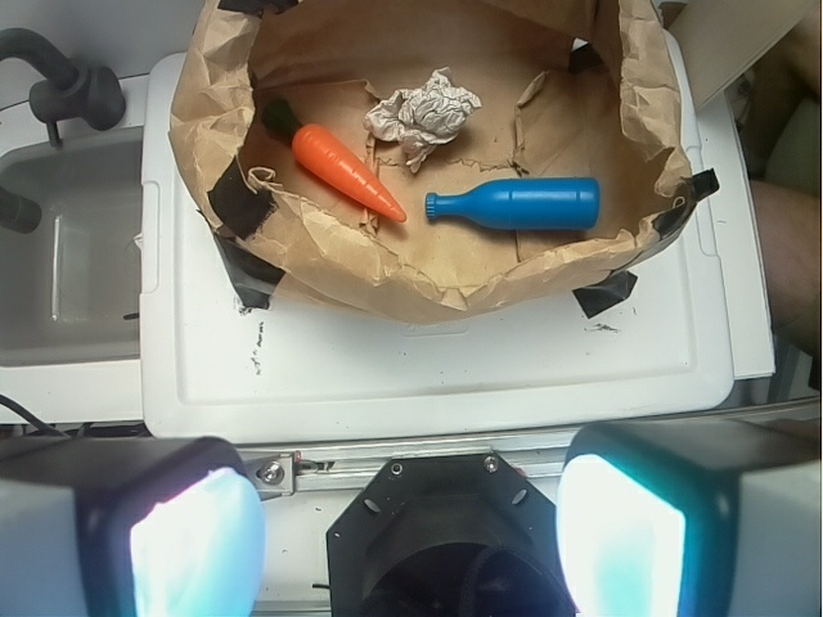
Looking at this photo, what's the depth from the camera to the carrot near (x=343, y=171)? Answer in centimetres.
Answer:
27.3 centimetres
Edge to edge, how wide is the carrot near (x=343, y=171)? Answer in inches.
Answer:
1.0 inches
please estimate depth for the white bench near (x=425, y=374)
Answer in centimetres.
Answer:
28.6 centimetres
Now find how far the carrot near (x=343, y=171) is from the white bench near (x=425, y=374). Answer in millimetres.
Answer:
144 millimetres
